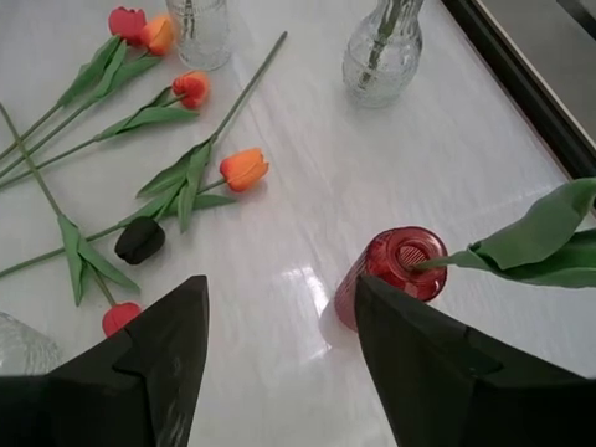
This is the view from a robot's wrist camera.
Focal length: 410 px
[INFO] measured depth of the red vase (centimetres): 24
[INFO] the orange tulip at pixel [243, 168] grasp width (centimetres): 4
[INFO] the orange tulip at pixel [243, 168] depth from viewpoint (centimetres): 37
